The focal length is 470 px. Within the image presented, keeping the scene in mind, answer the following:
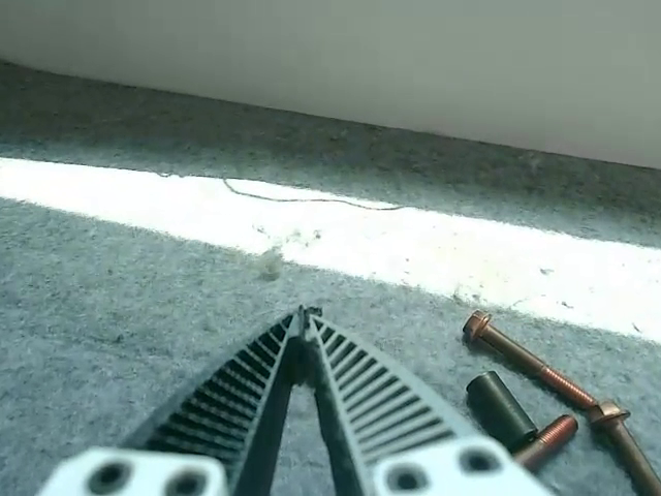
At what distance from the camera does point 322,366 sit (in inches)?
4.41

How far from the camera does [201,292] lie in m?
0.283

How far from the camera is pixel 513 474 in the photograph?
0.230 ft

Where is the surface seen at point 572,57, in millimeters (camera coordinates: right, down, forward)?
(206, -161, 397)

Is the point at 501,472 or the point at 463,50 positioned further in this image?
the point at 463,50

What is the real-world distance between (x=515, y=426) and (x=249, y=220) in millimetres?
214

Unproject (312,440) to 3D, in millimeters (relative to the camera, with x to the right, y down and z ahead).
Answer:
(-9, 92, 222)

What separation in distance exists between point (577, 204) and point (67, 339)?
38.6 cm

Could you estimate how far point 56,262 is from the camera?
29.1cm

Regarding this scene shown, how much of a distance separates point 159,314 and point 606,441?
0.810ft

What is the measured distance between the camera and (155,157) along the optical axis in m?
0.388

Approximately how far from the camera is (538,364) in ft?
0.838

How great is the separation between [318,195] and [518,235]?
156 mm

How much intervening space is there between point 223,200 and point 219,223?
0.088 feet

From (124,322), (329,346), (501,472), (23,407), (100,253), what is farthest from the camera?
(100,253)

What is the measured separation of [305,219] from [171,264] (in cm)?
10.0

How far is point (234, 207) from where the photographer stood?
1.142 feet

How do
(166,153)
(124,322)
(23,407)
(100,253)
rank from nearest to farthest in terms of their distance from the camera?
1. (23,407)
2. (124,322)
3. (100,253)
4. (166,153)

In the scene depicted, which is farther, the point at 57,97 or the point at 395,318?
the point at 57,97

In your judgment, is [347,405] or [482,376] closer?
[347,405]

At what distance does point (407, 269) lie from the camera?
1.034ft

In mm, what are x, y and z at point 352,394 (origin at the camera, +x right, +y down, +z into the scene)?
(5, 31, 100)

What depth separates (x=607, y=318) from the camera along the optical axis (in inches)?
11.72
